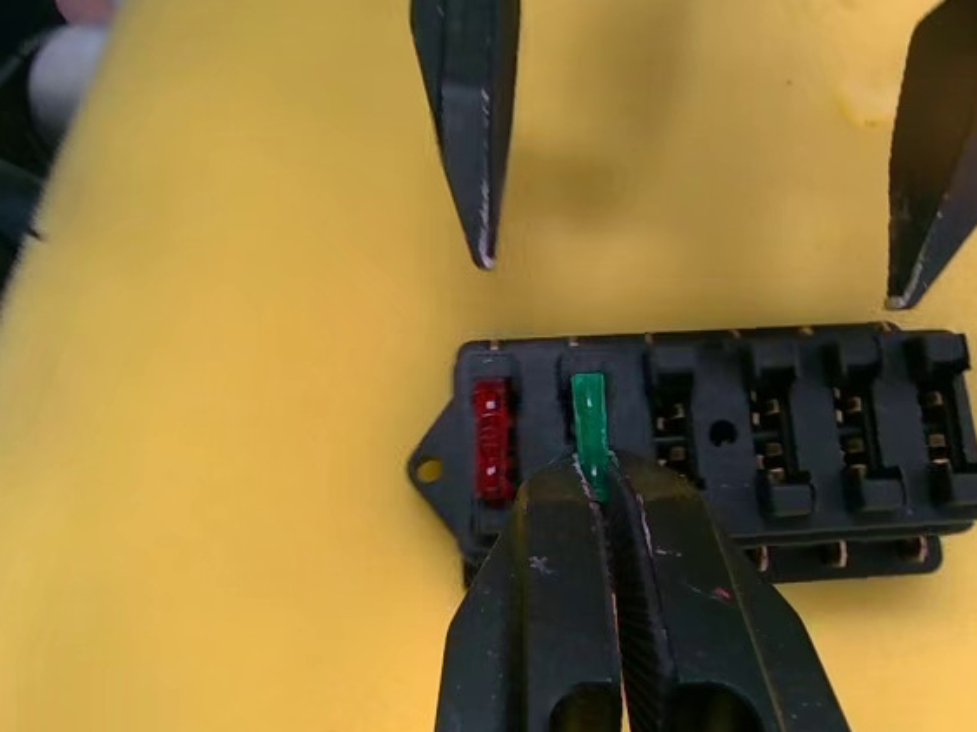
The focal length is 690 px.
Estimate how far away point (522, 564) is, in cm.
6.9
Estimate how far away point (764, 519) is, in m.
0.117
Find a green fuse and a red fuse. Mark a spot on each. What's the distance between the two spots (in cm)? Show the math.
Green fuse: pixel (586, 418), depth ~ 11.5 cm
Red fuse: pixel (494, 442), depth ~ 11.7 cm
Gap in the image plane ~ 1.6 cm
Depth gap = 11.7 - 11.5 = 0.2 cm
Straight-line distance = sqrt(gap in the image plane**2 + depth gap**2) = sqrt(1.6**2 + 0.2**2) = 1.6 cm
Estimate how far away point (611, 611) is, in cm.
6.4
